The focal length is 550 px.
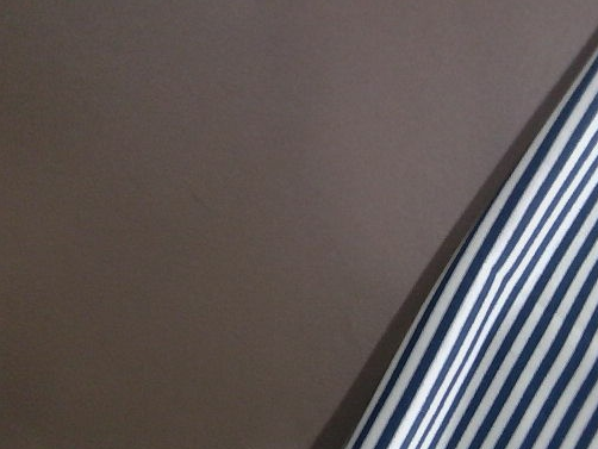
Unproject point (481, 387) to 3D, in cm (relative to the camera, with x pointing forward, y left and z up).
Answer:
(16.4, -5.5, -4.9)

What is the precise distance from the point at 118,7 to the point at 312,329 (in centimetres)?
11.7

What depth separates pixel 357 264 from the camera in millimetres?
168

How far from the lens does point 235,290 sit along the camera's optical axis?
0.549 ft

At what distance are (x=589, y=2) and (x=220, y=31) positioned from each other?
0.119 meters

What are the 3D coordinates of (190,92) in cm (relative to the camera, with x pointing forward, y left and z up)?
(17.4, 3.4, 4.1)

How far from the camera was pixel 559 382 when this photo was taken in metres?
0.163

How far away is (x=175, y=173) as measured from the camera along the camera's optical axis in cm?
17.2

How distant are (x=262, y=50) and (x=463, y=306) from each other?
0.330ft

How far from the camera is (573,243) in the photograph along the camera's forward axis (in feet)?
0.552

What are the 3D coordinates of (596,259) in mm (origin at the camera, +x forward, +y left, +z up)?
(167, -92, -11)

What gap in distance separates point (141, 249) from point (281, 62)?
0.237 ft

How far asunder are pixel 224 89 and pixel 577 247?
12.0 centimetres

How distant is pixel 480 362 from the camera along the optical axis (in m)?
0.164

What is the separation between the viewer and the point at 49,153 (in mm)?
172

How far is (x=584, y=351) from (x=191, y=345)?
0.119 metres

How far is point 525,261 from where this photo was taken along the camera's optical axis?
0.167 m

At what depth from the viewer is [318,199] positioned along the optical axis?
0.170 m
